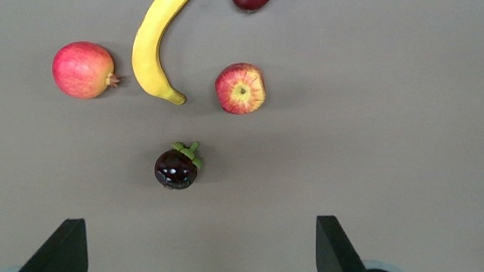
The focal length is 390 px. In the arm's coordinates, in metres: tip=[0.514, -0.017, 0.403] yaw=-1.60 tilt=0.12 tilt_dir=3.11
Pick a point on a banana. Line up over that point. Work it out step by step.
Banana: at (150, 75)
Going straight down, the gripper lands at: (221, 64)
Error right in the image ~ -0.096 m
Error up in the image ~ -0.007 m
Image right, in the arm's axes = (cos(yaw), sin(yaw)) = (cos(-1.60), sin(-1.60)) = (-0.029, -1.000)
Image up, in the arm's axes = (-sin(yaw), cos(yaw)) = (1.000, -0.029)
Move = error right * image right + error up * image up = -0.096 * (-0.029, -1.000) + (-0.007) * (1.000, -0.029) = (-0.004, 0.096) m
New position = tip + move = (0.514, -0.017) + (-0.004, 0.096) = (0.510, 0.079) m
Distance to move = sqrt((-0.004)**2 + 0.096**2) = 0.096 m
Already lined up (within 0.02 m)? 0.096 >= 0.02, so no
